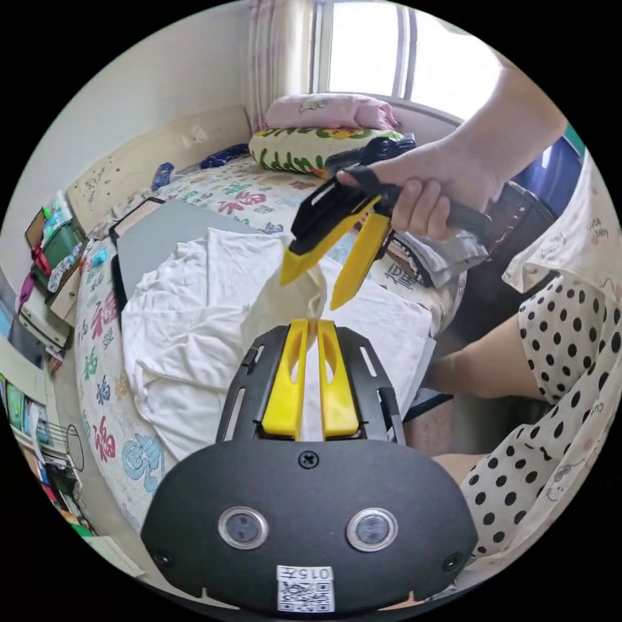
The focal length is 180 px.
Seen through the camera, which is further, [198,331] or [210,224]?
[210,224]

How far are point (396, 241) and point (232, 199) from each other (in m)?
0.941

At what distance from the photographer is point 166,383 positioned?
380 millimetres

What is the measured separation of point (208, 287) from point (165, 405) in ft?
1.254

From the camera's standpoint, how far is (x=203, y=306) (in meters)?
0.500

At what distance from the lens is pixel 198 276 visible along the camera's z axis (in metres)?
0.557

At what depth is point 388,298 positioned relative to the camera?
57.4cm

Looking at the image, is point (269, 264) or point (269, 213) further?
point (269, 213)

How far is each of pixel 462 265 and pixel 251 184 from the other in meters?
1.333

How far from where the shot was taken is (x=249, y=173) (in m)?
1.157

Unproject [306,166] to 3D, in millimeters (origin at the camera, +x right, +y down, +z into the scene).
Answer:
(-63, -1058, 1006)

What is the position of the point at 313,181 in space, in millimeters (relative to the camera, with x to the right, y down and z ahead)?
(-18, -945, 1055)

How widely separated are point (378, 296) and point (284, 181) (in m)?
1.070

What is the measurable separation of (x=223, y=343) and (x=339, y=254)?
0.495 meters

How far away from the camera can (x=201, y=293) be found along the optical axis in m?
0.524

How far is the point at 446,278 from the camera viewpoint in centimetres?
58.7

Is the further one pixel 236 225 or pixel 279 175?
pixel 279 175

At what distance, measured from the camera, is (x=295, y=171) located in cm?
111.9

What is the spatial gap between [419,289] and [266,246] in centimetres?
59.5

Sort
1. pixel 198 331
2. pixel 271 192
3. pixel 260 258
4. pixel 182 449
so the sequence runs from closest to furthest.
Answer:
pixel 182 449 → pixel 198 331 → pixel 260 258 → pixel 271 192

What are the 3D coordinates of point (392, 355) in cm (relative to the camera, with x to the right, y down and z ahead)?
(21.5, 10.3, 47.7)

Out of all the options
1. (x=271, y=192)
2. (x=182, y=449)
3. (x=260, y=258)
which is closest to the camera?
(x=182, y=449)

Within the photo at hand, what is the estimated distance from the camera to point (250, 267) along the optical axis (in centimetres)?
58.3
